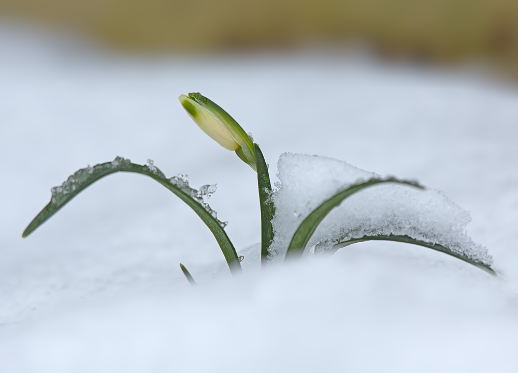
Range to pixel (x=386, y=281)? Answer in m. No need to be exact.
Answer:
0.16 meters
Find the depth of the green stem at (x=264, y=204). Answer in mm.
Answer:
168 millimeters
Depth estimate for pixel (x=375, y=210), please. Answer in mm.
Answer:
167 millimeters
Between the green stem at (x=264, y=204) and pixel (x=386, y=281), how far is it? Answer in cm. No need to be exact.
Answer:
4 centimeters
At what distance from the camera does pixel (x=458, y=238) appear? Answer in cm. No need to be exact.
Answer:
16 centimeters
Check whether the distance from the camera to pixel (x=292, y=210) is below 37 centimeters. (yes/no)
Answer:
yes
